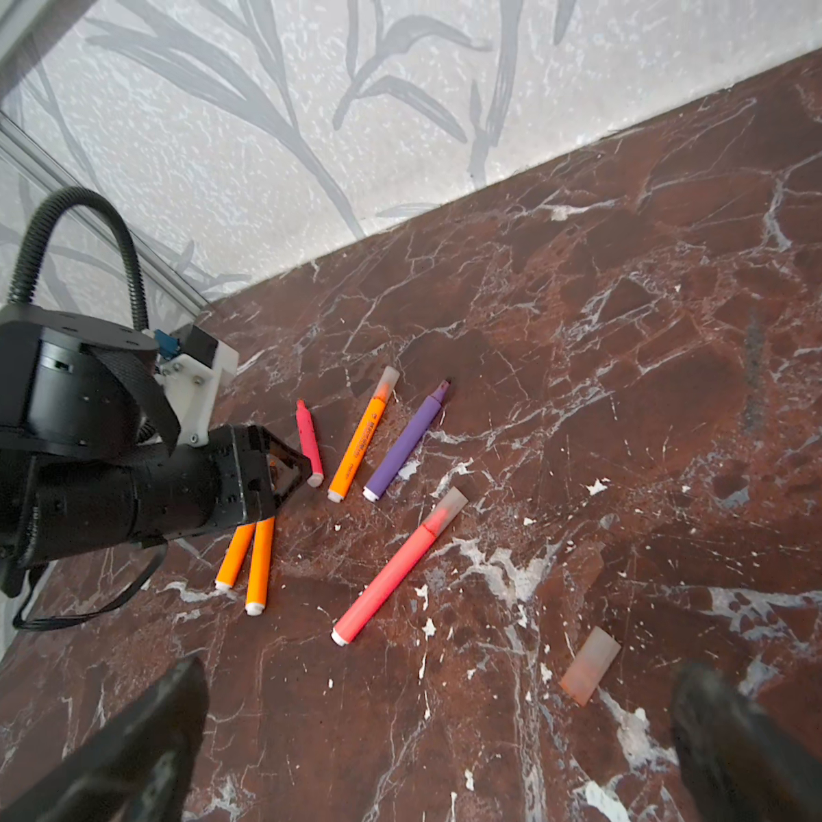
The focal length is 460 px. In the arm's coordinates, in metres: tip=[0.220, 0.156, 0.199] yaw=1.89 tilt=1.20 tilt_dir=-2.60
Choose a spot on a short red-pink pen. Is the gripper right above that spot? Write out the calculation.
Short red-pink pen: pixel (430, 529)
Where the gripper would land: (625, 752)
Offset right in the picture ≈ -0.102 m
Offset up in the picture ≈ 0.131 m
Picture right, in the arm's axes = (cos(yaw), sin(yaw)) = (cos(1.89), sin(1.89)) = (-0.314, 0.949)
Picture up, in the arm's axes = (-sin(yaw), cos(yaw)) = (-0.949, -0.314)
Move = offset right × picture right + offset up × picture up = -0.102 × (-0.314, 0.949) + 0.131 × (-0.949, -0.314) = (-0.092, -0.138) m
Target = tip + move = (0.220, 0.156) + (-0.092, -0.138) = (0.128, 0.018) m
Distance to move = √((-0.092)² + (-0.138)²) = 0.166 m
Lined up (within 0.02 m)? 0.166 ≥ 0.02, so no
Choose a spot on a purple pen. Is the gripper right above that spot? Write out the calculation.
Purple pen: pixel (412, 435)
Where the gripper would land: (625, 752)
Offset right in the picture ≈ -0.120 m
Offset up in the picture ≈ 0.218 m
Picture right, in the arm's axes = (cos(yaw), sin(yaw)) = (cos(1.89), sin(1.89)) = (-0.314, 0.949)
Picture up, in the arm's axes = (-sin(yaw), cos(yaw)) = (-0.949, -0.314)
Move = offset right × picture right + offset up × picture up = -0.120 × (-0.314, 0.949) + 0.218 × (-0.949, -0.314) = (-0.169, -0.182) m
Target = tip + move = (0.220, 0.156) + (-0.169, -0.182) = (0.051, -0.026) m
Distance to move = √((-0.169)² + (-0.182)²) = 0.248 m
Lined up (within 0.02 m)? 0.248 ≥ 0.02, so no
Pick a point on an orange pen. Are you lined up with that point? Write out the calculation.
Orange pen: pixel (375, 409)
Where the gripper would land: (625, 752)
Offset right in the picture ≈ -0.161 m
Offset up in the picture ≈ 0.261 m
Picture right, in the arm's axes = (cos(yaw), sin(yaw)) = (cos(1.89), sin(1.89)) = (-0.314, 0.949)
Picture up, in the arm's axes = (-sin(yaw), cos(yaw)) = (-0.949, -0.314)
Move = offset right × picture right + offset up × picture up = -0.161 × (-0.314, 0.949) + 0.261 × (-0.949, -0.314) = (-0.197, -0.235) m
Target = tip + move = (0.220, 0.156) + (-0.197, -0.235) = (0.023, -0.079) m
Distance to move = √((-0.197)² + (-0.235)²) = 0.307 m
Lined up (within 0.02 m)? 0.307 ≥ 0.02, so no
